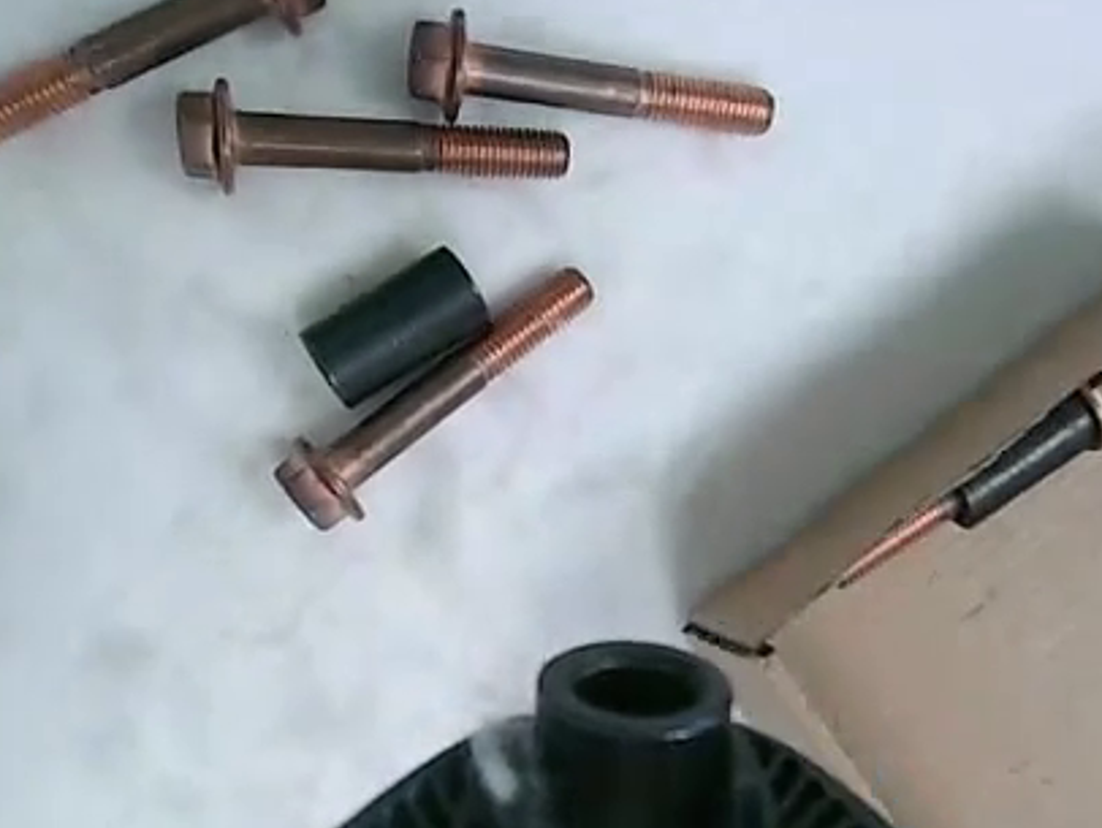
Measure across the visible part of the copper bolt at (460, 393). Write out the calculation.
True size ≈ 6.8 cm
Opposite edges: (295, 502), (575, 319)
Size in pixels = √((575 − 295)² + (502 − 319)²) = 334 px
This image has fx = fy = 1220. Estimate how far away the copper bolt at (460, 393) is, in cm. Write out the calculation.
Distance = focal length × true size / size in pixels = 1220 × 6.8 / 334 = 24.8 cm
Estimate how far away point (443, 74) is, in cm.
23.4
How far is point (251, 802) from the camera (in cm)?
24.5
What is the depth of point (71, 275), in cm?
23.2
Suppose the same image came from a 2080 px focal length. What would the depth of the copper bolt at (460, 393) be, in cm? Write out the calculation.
Distance = focal length × true size / size in pixels = 2080 × 6.8 / 334 = 42.3 cm
